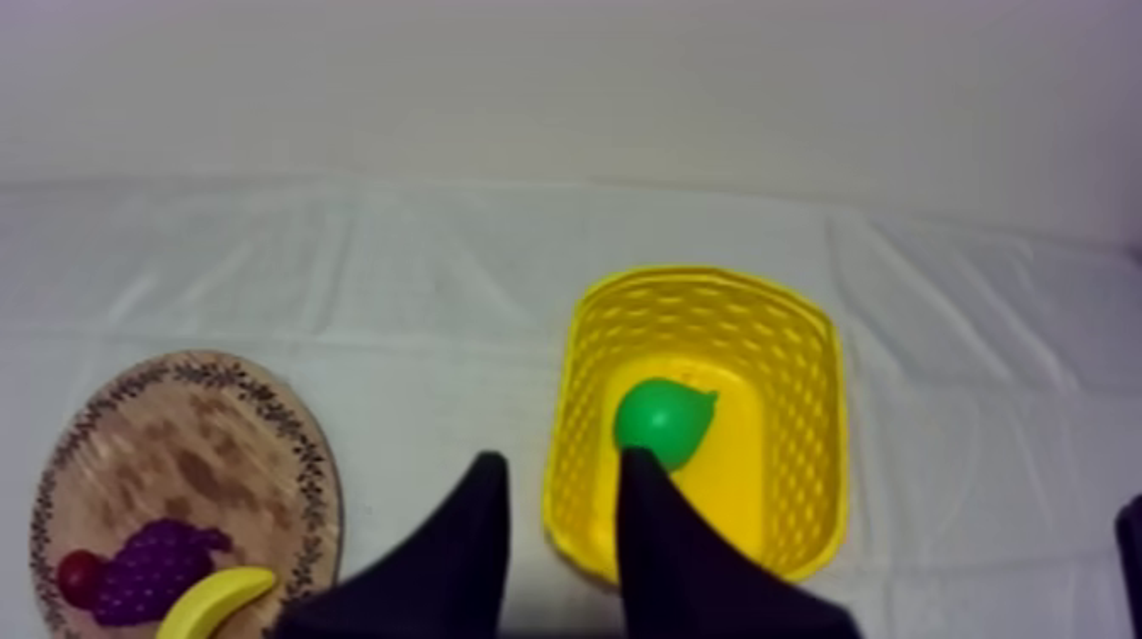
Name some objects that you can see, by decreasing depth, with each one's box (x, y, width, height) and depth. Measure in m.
yellow plastic basket: [542, 267, 304, 316]; 0.464 m
round wooden plate: [31, 352, 311, 287]; 0.461 m
green toy fruit: [615, 379, 102, 93]; 0.438 m
purple toy grapes: [92, 518, 139, 109]; 0.370 m
yellow toy banana: [156, 566, 119, 73]; 0.369 m
red toy fruit: [56, 551, 49, 59]; 0.354 m

